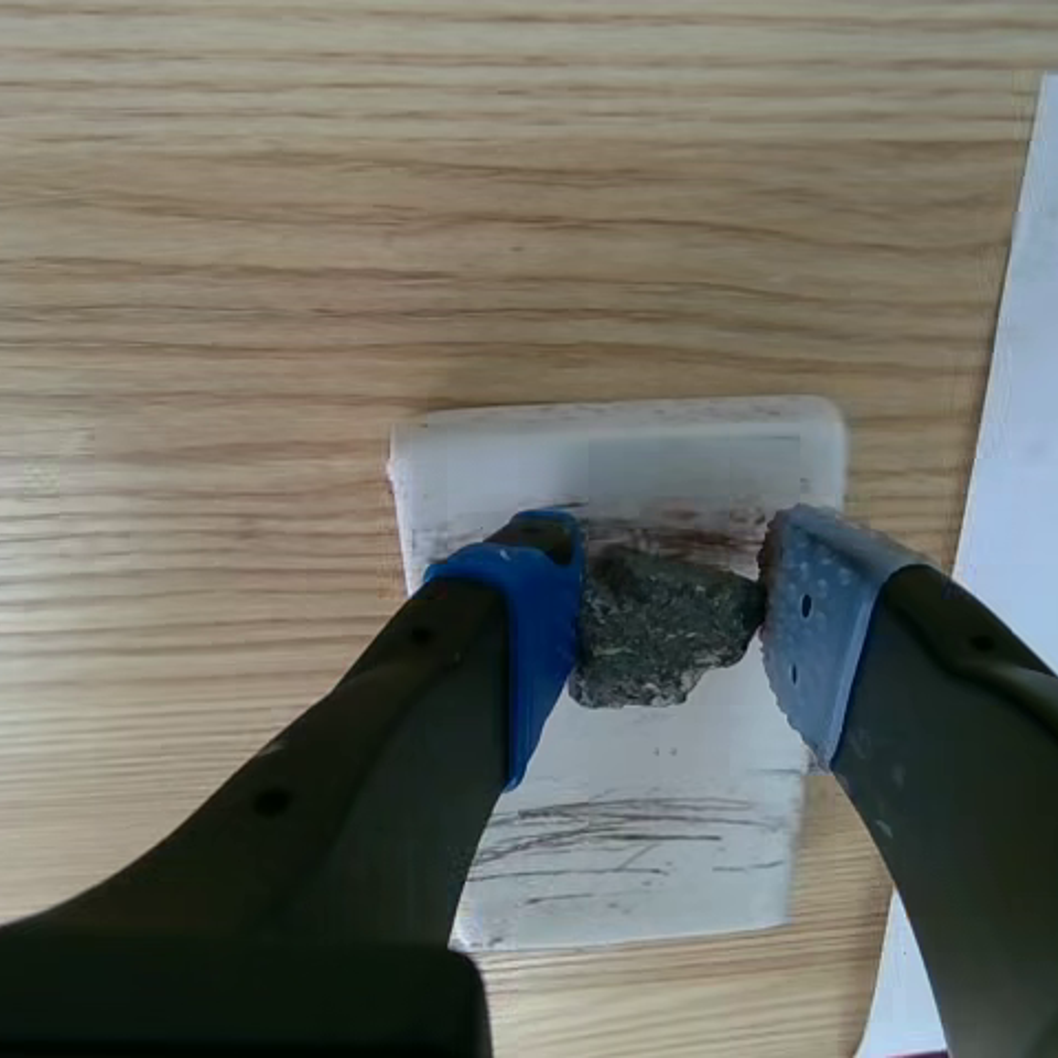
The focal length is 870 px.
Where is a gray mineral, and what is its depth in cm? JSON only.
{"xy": [664, 622], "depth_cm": 12.9}
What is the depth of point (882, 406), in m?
0.127
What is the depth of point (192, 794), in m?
0.152
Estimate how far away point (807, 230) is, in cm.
11.5
